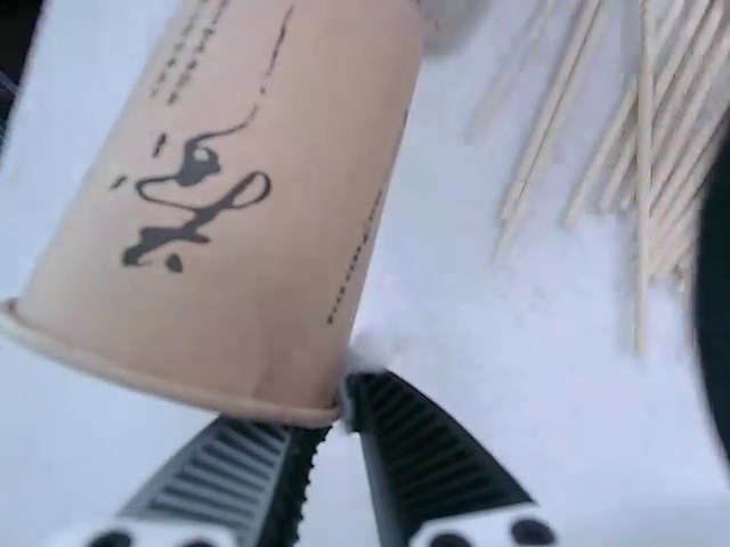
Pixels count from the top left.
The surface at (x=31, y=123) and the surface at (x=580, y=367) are 36.0 centimetres apart.
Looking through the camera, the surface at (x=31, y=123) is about 33.5 centimetres away.
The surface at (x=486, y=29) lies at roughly 24.9 centimetres from the camera.
